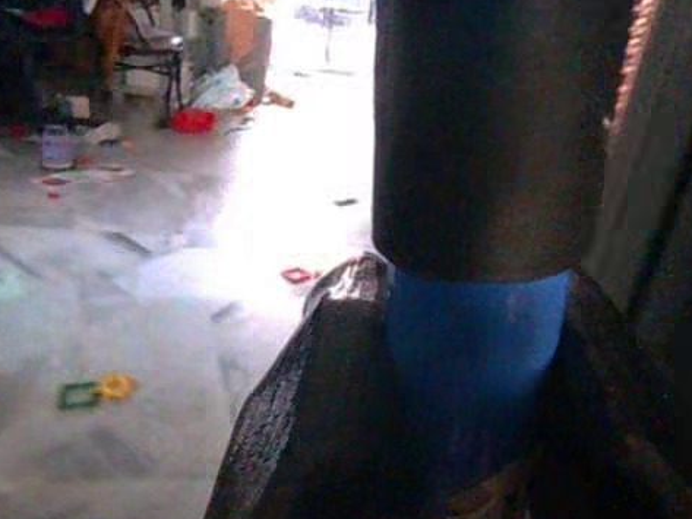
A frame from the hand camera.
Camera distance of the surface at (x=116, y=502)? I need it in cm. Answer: 103.9cm
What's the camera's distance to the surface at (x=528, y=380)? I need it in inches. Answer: 2.6in
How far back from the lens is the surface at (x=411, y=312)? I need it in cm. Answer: 6.5cm
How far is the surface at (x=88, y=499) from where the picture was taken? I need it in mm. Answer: 1041mm
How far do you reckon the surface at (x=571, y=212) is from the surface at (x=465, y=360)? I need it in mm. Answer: 19mm
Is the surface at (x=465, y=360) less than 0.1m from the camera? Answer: Yes
